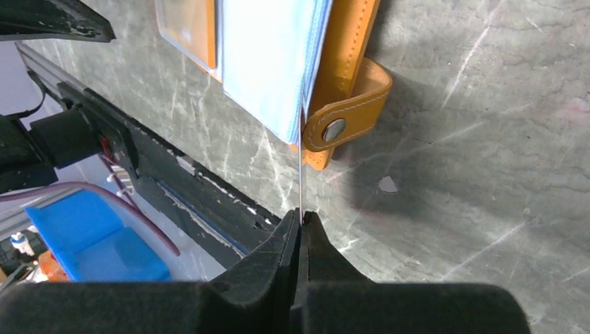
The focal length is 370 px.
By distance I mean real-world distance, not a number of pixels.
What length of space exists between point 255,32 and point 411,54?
0.074m

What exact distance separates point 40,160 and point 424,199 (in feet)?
1.421

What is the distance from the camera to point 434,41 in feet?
0.402

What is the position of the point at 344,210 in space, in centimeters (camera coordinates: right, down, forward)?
(2.8, 2.4, 20.2)

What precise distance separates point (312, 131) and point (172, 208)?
33.6 centimetres

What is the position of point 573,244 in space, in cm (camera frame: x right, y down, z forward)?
(9.5, 2.6, 11.8)

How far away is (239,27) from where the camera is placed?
17.7cm

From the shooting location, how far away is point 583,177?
0.107m

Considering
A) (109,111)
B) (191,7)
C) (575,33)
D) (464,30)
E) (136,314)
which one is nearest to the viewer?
(136,314)

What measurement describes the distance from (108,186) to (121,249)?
0.115m

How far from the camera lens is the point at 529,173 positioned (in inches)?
4.68

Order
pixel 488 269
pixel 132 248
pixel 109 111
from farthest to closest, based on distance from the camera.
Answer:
pixel 132 248 > pixel 109 111 > pixel 488 269

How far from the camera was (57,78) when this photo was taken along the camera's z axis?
1.804 feet

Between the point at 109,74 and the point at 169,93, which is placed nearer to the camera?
the point at 169,93

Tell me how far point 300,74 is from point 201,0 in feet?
0.256

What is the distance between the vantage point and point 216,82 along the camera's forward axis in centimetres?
23.8

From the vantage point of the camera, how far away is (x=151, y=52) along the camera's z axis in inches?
11.34

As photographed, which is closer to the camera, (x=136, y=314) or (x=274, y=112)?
(x=136, y=314)

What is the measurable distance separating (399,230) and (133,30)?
25.2cm

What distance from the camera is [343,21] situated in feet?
0.439

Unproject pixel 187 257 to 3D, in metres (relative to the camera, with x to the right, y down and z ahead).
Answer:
(-0.138, 0.117, 0.482)

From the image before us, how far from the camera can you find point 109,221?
2.228 ft

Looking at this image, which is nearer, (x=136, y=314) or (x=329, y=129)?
(x=136, y=314)
